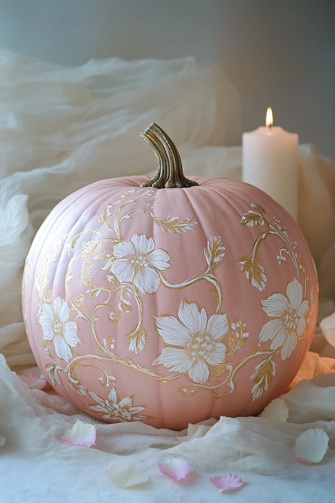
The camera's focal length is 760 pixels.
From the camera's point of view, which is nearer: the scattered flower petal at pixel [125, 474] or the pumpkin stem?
The scattered flower petal
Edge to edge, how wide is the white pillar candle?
2.7 inches
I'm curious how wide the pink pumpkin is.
9.7 inches
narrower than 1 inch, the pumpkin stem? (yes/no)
No
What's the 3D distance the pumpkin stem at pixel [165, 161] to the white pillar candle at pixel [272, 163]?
8.6 inches
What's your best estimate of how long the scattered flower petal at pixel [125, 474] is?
1.4 inches
